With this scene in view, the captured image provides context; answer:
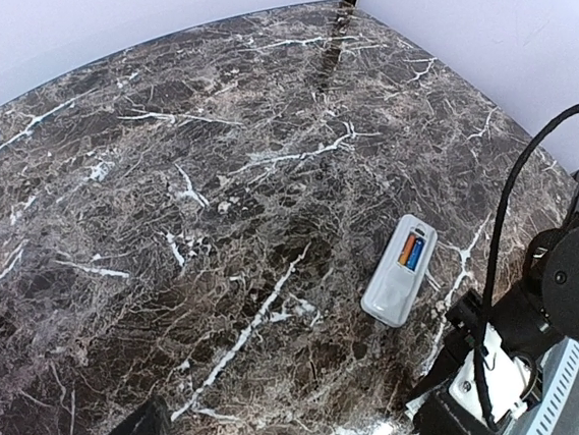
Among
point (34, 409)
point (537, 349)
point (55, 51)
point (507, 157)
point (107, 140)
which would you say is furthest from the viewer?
point (507, 157)

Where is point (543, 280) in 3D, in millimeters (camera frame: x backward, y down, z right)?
(-141, 30, 128)

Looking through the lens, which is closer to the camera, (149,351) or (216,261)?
(149,351)

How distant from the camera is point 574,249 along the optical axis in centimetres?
12.8

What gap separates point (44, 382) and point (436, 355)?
1.240ft

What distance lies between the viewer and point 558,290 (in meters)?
0.135

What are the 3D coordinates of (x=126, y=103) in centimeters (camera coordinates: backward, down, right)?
(-43.4, -16.0, -22.6)

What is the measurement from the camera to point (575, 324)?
0.413 feet

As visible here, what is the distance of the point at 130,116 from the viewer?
0.420m

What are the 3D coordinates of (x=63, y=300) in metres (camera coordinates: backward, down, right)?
(-0.279, 0.077, -0.216)

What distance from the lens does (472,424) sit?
0.066m

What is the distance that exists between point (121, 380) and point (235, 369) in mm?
102

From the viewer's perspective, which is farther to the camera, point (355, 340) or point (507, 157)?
point (507, 157)

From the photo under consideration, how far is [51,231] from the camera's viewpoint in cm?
31.3

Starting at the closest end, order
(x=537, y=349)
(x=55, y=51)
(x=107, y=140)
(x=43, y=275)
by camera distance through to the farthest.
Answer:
1. (x=537, y=349)
2. (x=43, y=275)
3. (x=107, y=140)
4. (x=55, y=51)

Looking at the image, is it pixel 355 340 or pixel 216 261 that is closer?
pixel 355 340

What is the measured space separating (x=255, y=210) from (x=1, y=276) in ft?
0.951

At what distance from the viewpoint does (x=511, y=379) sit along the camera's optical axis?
0.604 ft

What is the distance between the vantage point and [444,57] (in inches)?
28.63

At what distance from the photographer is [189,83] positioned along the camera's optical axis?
18.70 inches

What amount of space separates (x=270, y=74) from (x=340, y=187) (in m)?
0.234

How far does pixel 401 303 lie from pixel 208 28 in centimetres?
57.3

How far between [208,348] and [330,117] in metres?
0.347
